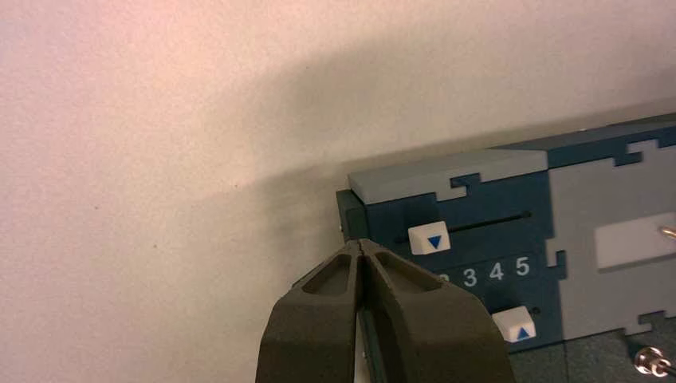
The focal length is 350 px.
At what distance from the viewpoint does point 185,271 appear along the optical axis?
26.1 centimetres

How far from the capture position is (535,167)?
180 millimetres

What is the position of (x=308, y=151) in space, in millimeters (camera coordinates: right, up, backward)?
(-21, 32, -256)

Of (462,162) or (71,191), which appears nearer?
(462,162)

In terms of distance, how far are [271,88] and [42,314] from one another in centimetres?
24.3

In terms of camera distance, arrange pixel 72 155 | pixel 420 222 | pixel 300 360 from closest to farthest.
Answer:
pixel 300 360 < pixel 420 222 < pixel 72 155

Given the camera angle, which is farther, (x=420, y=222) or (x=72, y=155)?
(x=72, y=155)

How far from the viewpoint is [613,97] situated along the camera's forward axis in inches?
10.47

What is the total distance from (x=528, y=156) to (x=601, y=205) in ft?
0.17

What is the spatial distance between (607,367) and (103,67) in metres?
0.38

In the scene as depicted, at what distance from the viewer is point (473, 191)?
0.586 feet

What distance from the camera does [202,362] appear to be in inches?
10.70

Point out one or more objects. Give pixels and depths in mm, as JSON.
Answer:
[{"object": "top slider", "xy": [430, 238], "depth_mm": 170}]

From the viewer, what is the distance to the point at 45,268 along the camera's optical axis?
0.25m

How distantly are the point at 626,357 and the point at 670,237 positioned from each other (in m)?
0.07

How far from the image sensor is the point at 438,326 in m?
0.07

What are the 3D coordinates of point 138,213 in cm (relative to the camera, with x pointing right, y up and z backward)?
(-14.7, -1.4, -25.4)

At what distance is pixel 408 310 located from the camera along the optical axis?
0.258 feet
